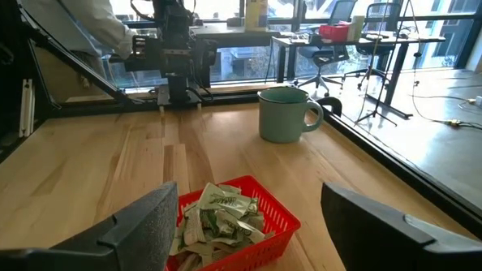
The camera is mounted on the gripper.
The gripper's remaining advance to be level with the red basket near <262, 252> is 133 millimetres.
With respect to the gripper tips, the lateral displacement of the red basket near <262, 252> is 25 millimetres to the right.
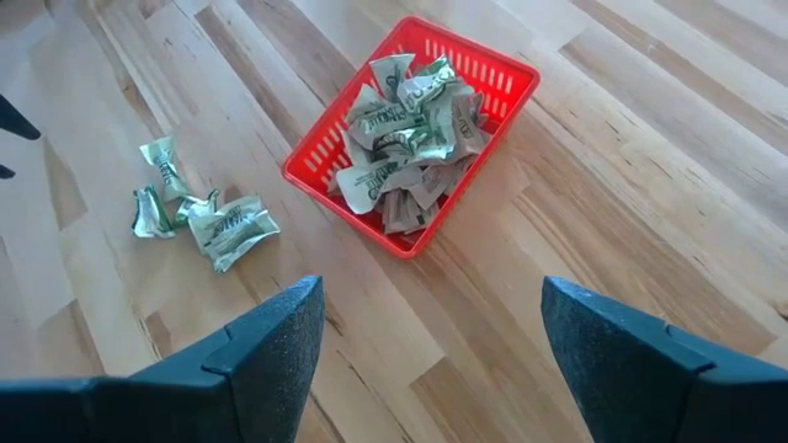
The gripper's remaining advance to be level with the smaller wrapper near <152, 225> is 217 millimetres.
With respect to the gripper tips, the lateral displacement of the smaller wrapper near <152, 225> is 222 millimetres to the left.
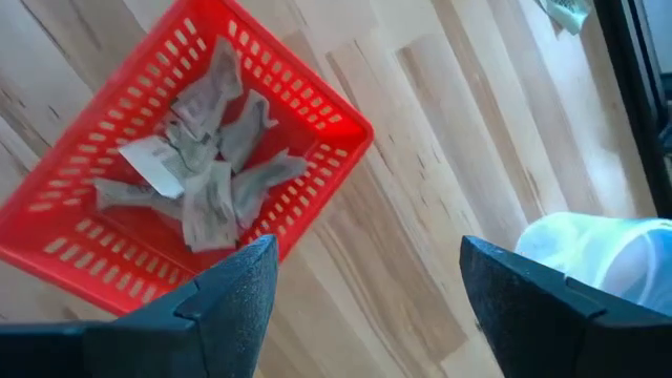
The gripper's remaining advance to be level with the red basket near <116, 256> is 67 millimetres.
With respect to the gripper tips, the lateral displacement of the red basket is 136 millimetres to the left.
